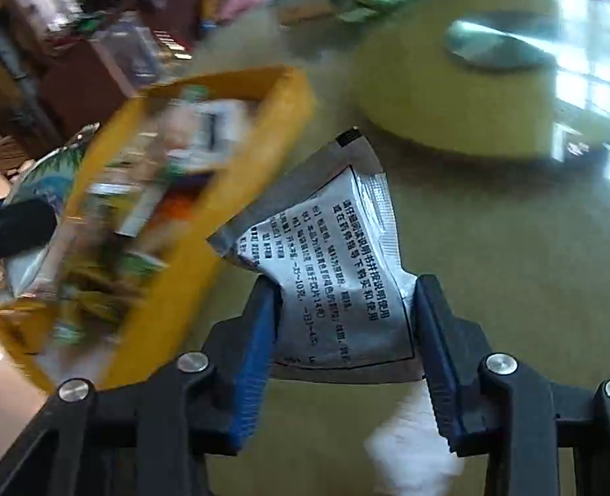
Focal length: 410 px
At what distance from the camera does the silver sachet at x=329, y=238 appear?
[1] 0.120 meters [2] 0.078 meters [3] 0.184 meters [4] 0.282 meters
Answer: [1] 0.120 meters
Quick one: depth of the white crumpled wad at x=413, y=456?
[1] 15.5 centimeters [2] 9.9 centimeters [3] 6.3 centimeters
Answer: [1] 15.5 centimeters
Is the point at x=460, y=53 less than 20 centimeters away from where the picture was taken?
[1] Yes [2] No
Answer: [2] No
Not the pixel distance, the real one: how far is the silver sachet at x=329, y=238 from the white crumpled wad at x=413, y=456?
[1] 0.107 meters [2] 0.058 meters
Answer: [1] 0.107 meters
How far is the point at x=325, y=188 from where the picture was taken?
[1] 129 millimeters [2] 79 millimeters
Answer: [1] 129 millimeters
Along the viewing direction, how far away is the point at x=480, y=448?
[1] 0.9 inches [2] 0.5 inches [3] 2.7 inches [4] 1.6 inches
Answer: [3] 2.7 inches
